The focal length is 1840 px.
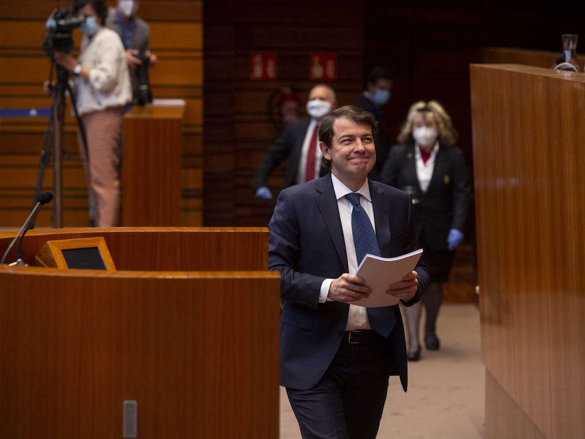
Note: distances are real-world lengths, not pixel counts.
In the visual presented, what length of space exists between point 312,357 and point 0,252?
3.23 feet

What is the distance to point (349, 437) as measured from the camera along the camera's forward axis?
5639 millimetres

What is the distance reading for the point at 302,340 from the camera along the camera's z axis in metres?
5.62

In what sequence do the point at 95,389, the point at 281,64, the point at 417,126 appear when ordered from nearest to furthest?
the point at 95,389 < the point at 417,126 < the point at 281,64

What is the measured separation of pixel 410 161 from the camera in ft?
38.6

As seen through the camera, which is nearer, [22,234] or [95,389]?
[95,389]

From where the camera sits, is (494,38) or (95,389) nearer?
(95,389)

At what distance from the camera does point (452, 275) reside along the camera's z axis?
17.3 metres

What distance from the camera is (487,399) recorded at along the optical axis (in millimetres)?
9001

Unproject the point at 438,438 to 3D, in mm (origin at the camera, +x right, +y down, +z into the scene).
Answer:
(716, 1078, 9026)

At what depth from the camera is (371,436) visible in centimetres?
576

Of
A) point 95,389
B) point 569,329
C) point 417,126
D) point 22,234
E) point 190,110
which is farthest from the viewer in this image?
point 190,110

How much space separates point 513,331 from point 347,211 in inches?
82.4

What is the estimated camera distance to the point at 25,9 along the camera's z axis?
52.0 feet

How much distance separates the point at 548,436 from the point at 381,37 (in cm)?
1421

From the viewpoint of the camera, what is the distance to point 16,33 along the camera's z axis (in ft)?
52.1

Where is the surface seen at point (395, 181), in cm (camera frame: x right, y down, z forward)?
(67, -25, 1205)

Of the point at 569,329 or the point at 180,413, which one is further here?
the point at 569,329

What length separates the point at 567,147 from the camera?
6.02m

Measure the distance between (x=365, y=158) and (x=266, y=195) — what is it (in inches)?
270

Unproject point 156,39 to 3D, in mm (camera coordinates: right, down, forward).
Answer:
(-1181, -1567, 16002)

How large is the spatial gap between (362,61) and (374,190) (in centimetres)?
1333

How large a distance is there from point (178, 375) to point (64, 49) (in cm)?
786
